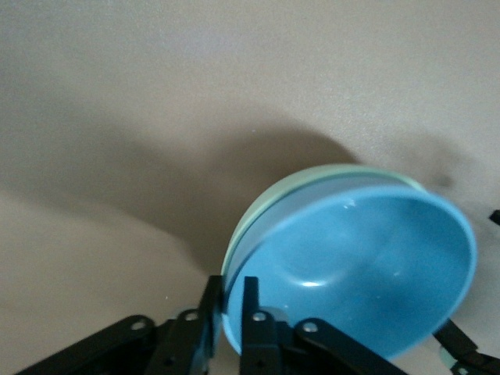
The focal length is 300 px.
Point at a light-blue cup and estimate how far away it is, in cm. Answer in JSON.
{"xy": [349, 246], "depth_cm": 19.0}
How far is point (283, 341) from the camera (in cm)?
11.0
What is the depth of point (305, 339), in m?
0.104
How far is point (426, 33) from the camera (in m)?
0.179
